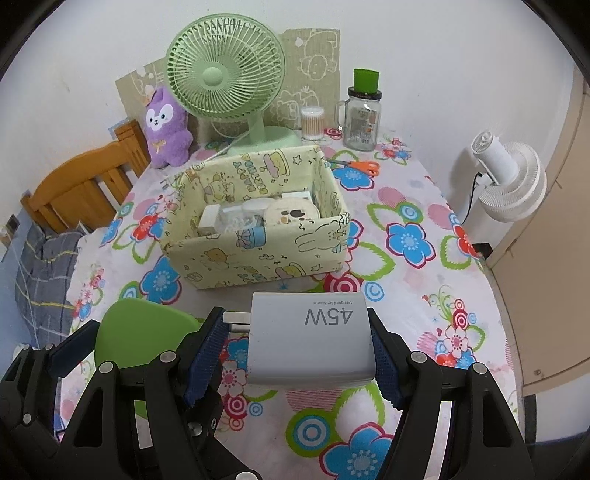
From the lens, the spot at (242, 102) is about 30.7 cm away.
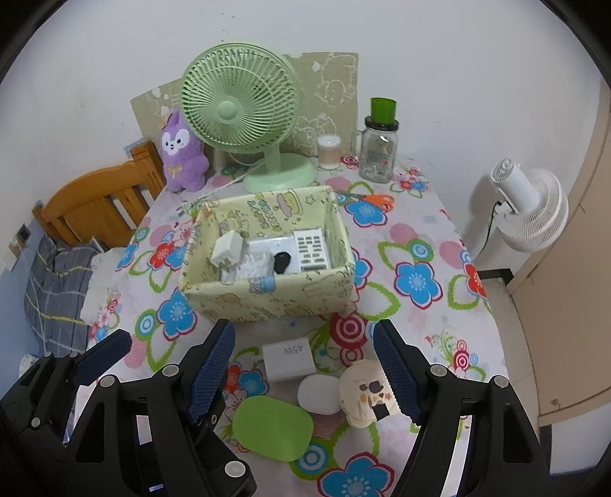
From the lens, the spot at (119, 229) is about 73.0 cm away.
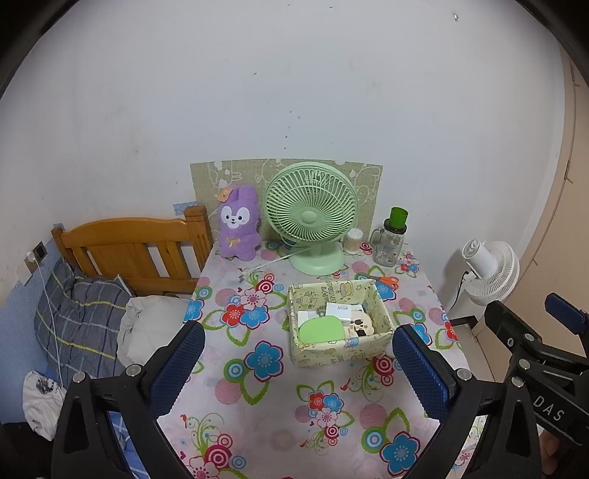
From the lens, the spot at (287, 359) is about 44.6 cm away.
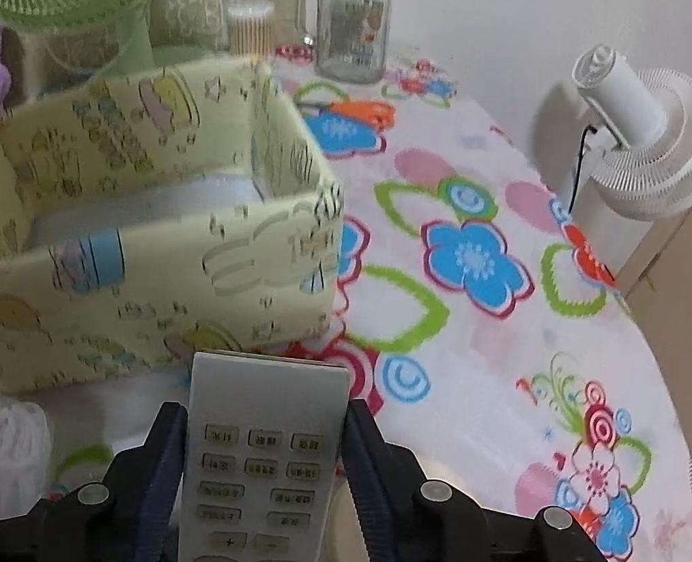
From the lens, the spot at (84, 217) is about 24.8 cm away.
